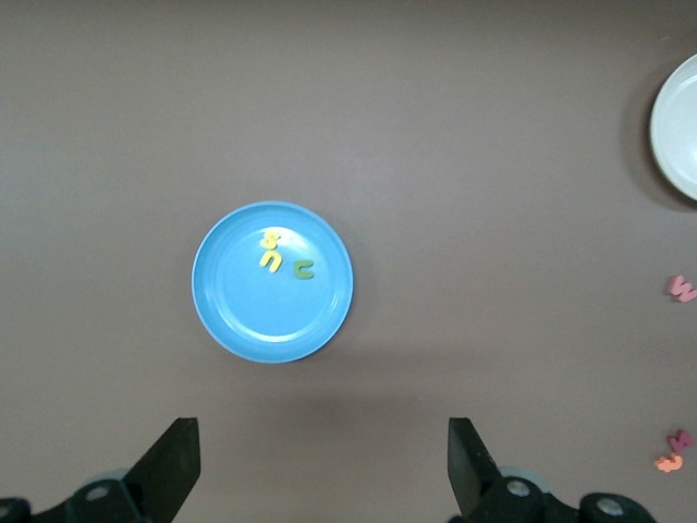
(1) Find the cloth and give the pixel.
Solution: I'd need a view that shows the cloth, and this one doesn't.
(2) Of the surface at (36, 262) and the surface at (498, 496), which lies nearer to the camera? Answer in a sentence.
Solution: Comparing how far the surface at (36, 262) and the surface at (498, 496) are from the camera, the nearer is the surface at (498, 496).
